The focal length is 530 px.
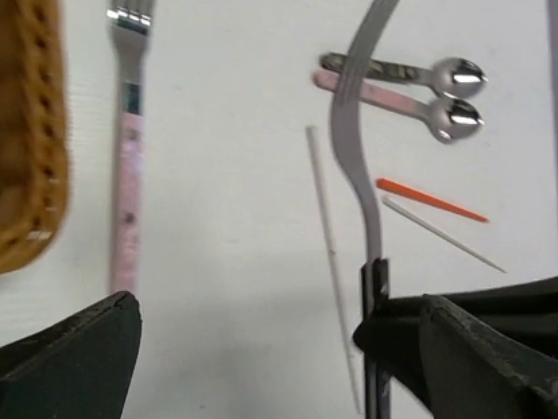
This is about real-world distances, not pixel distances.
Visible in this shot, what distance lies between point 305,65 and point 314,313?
185 mm

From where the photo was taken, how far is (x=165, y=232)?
0.317m

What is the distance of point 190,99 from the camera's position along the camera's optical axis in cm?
33.5

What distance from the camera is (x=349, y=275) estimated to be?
42.0 cm

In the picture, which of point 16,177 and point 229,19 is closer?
point 16,177

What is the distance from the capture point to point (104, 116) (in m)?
0.297

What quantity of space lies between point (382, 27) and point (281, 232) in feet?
0.690

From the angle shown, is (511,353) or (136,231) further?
(136,231)

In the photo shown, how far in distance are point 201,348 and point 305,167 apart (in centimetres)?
15.2

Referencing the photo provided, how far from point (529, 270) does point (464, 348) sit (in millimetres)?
601

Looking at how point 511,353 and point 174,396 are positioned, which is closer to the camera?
point 511,353

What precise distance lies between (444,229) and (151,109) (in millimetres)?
318

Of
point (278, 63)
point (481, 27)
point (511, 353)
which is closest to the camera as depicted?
point (511, 353)

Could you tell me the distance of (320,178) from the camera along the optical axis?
40.5 centimetres

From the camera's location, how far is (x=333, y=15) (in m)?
0.427

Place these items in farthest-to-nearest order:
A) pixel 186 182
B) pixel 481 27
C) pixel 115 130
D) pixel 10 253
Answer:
pixel 481 27 → pixel 186 182 → pixel 115 130 → pixel 10 253

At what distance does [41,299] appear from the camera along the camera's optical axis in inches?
10.54

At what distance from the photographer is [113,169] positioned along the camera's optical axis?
0.979 ft

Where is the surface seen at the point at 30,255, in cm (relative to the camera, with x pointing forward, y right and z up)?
(20.7, -9.7, -1.8)

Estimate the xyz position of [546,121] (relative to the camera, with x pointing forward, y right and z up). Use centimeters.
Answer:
(69.4, 35.4, 11.6)

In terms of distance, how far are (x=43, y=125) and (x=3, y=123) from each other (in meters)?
0.034

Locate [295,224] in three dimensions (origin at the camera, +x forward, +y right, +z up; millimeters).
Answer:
(386, 13, -11)

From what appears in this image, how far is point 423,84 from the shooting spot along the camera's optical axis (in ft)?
1.642
